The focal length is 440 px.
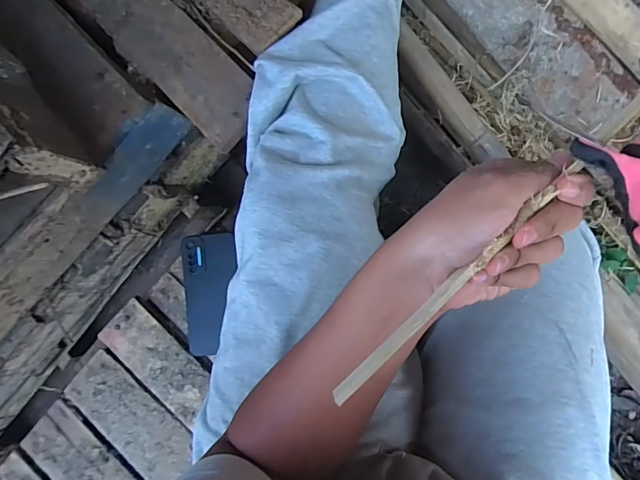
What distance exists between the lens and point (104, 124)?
0.52 m

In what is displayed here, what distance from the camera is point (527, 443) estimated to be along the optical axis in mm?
384

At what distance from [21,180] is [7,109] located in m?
0.06

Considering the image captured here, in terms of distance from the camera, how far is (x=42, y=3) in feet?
1.82

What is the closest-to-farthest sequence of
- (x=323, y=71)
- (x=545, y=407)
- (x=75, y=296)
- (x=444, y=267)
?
(x=444, y=267)
(x=545, y=407)
(x=323, y=71)
(x=75, y=296)

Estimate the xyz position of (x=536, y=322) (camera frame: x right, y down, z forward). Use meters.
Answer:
(0.209, 0.080, 0.405)

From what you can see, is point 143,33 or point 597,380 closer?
point 597,380

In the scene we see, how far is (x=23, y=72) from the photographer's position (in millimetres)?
495

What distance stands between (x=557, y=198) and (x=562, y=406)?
0.794ft

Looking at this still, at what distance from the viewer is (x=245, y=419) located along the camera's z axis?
37.2 centimetres

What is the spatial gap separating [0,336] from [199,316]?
0.29m

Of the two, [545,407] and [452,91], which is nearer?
[545,407]

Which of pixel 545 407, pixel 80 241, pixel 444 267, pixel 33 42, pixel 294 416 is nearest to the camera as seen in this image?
pixel 444 267

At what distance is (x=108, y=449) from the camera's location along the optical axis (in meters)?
0.68

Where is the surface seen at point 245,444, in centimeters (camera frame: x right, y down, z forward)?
(-5.7, 16.3, 36.0)

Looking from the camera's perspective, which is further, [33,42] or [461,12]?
[461,12]

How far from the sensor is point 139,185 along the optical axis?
624 millimetres

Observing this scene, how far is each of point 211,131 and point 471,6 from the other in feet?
1.45

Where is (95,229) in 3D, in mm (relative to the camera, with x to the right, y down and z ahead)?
(-299, -14, 631)

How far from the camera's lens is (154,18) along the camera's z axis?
20.51 inches

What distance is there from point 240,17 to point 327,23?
0.312ft

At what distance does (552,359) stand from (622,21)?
1.440ft

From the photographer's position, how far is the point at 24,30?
53.2 cm
